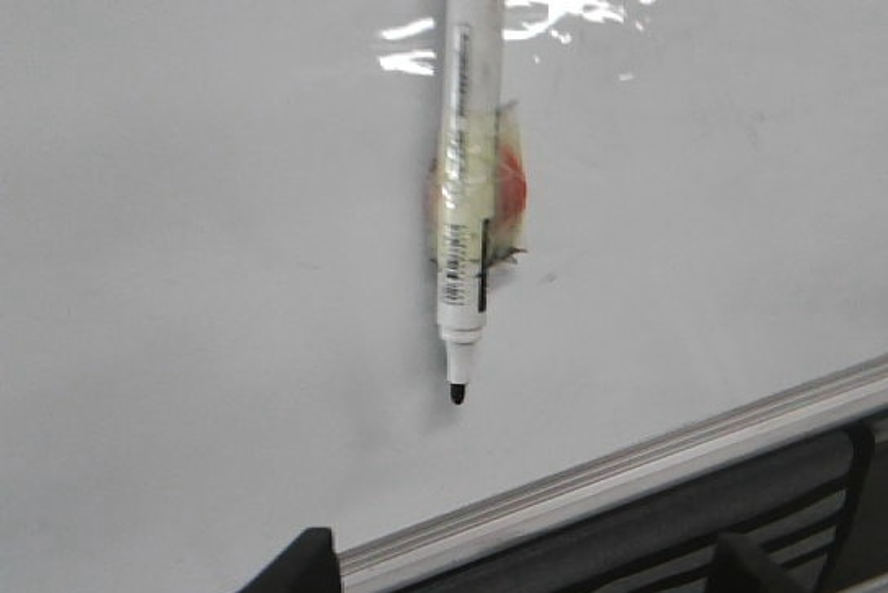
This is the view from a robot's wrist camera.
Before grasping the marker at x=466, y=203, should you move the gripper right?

Nope

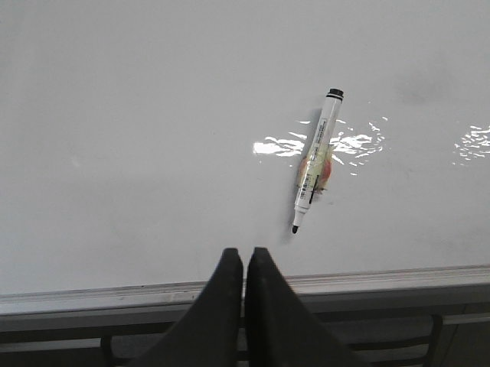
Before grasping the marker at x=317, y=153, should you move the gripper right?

Yep

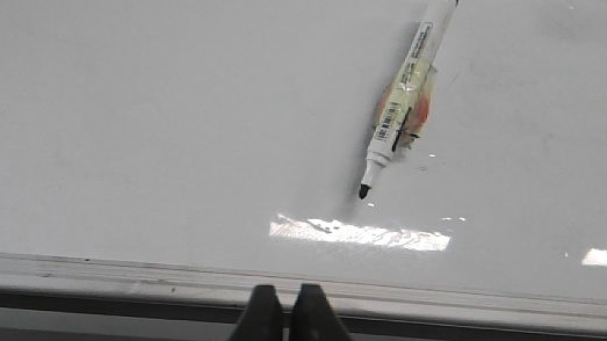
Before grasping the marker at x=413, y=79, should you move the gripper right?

Yep

